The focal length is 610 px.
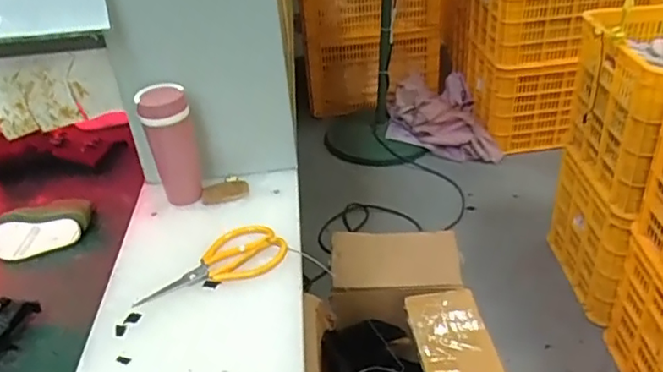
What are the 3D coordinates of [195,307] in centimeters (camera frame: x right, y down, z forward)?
(-16.0, 14.3, 71.6)

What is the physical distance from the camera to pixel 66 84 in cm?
86.7

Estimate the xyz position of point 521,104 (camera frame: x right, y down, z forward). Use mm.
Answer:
(773, -332, 2469)

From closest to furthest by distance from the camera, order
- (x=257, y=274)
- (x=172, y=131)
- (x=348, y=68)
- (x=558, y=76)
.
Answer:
(x=257, y=274) < (x=172, y=131) < (x=558, y=76) < (x=348, y=68)

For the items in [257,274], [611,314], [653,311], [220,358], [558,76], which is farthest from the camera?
[558,76]

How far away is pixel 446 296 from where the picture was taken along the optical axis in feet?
4.472

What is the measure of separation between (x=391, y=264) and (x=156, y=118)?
0.746m

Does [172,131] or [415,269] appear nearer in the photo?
[172,131]

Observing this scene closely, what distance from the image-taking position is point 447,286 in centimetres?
138.7

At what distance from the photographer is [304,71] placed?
8.810 feet

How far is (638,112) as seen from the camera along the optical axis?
1360mm

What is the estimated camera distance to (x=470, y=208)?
219.1 cm

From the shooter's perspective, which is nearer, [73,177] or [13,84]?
[13,84]

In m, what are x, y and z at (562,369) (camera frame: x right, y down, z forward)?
(0.593, 0.469, 1.554)

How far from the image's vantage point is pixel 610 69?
1.497 meters

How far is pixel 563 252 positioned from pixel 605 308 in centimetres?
28.3

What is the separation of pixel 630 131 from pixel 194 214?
1.057 meters

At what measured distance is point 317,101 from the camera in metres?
2.819

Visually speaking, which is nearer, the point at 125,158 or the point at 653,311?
the point at 125,158

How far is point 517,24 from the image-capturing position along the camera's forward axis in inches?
93.16

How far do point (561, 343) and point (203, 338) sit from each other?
1.235m

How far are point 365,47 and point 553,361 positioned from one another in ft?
5.584

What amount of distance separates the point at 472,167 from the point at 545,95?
0.446 m
